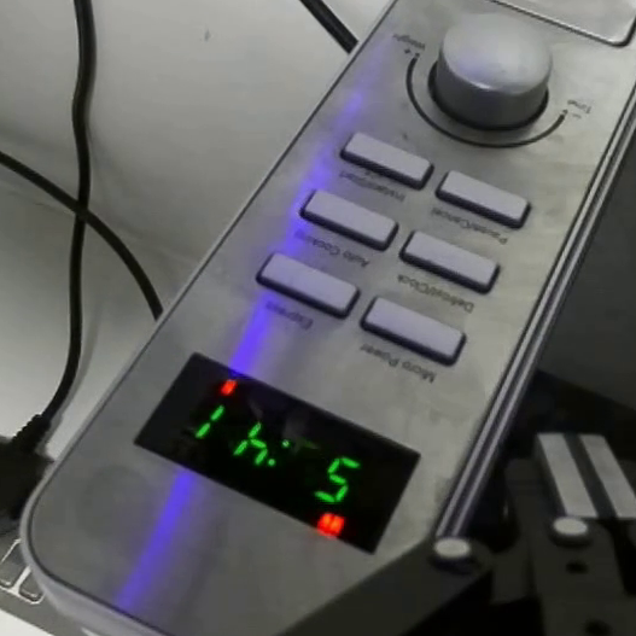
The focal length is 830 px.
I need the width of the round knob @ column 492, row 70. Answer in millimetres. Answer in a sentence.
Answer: From the image, the width of the round knob @ column 492, row 70 is estimated at 30mm.
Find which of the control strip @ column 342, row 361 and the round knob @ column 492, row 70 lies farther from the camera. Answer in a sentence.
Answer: In this photo, of the control strip @ column 342, row 361 and the round knob @ column 492, row 70, the more distant one is the round knob.
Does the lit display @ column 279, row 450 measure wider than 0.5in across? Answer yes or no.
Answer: yes
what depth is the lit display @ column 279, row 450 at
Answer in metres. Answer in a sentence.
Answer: Relative to the camera, the lit display @ column 279, row 450 sits at a depth of 0.176m.
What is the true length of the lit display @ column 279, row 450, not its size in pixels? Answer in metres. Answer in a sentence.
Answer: Tip to tip, the lit display @ column 279, row 450 measures about 0.055m.
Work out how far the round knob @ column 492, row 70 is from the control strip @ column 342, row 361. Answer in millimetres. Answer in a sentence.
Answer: The actual distance between the round knob @ column 492, row 70 and the control strip @ column 342, row 361 is close to 92mm.
